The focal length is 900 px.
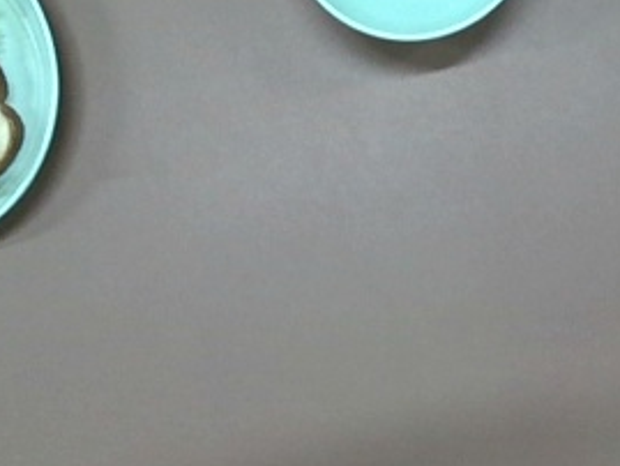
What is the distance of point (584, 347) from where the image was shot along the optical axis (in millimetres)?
515

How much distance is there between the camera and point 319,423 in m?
0.535

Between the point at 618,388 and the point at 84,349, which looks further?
the point at 84,349

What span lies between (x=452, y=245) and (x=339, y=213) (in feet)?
0.227

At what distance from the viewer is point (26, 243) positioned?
21.90 inches

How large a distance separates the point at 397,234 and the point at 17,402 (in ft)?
0.841

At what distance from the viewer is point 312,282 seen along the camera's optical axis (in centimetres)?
53.5

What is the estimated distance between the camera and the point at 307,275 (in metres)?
0.535

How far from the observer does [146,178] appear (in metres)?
0.547

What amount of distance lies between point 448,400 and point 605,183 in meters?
0.157

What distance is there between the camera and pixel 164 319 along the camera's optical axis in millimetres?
546

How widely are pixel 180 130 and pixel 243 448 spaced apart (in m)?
0.194

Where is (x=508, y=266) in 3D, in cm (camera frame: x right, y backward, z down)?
(11.7, -52.1, 2.0)

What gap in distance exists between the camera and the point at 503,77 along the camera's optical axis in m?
0.520

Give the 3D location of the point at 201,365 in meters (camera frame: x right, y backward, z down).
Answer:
(-0.065, -0.544, 0.081)

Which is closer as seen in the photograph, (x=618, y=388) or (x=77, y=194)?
(x=618, y=388)

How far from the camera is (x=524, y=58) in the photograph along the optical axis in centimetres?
51.9

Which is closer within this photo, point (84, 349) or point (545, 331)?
point (545, 331)

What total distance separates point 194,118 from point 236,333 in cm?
12.9

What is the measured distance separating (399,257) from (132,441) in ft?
0.655

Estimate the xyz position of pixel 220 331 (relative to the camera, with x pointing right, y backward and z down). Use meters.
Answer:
(-0.054, -0.542, 0.060)
